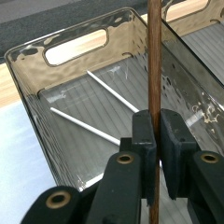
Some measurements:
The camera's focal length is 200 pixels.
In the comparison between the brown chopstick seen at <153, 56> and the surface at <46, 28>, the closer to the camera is the brown chopstick seen at <153, 56>.
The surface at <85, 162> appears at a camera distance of 23.6cm.
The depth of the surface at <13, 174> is 24.0cm.
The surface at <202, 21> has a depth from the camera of 32.0cm.
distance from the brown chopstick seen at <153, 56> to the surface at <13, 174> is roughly 22.1cm
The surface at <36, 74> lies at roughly 26.2cm from the camera.
